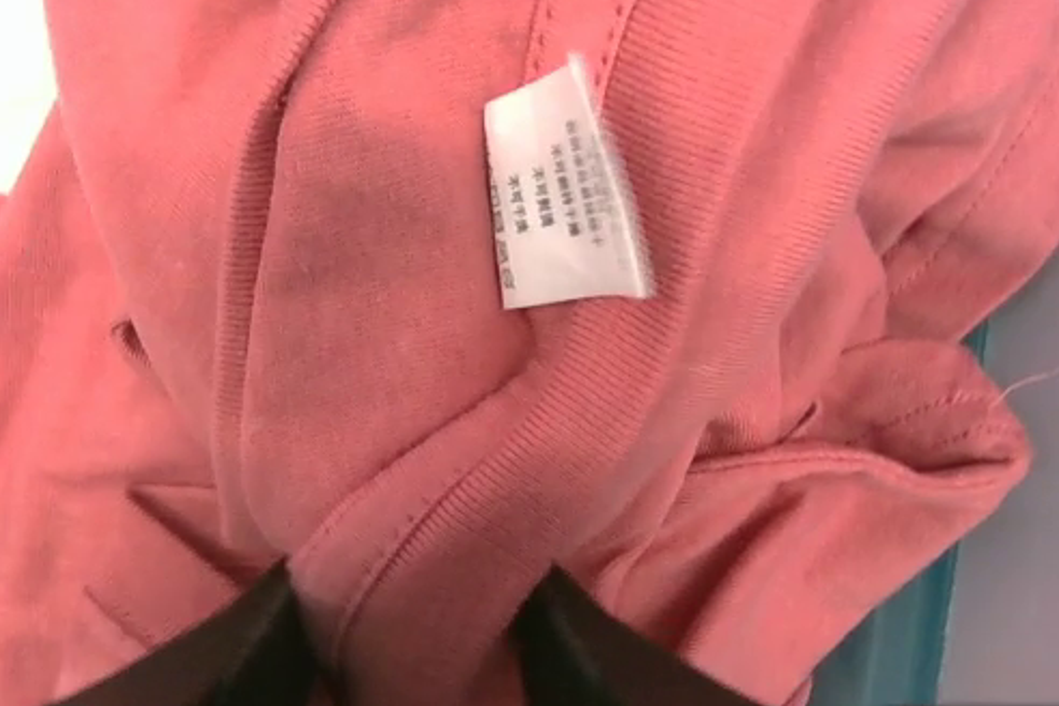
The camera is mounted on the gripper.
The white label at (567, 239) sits 3.8 inches from the camera.
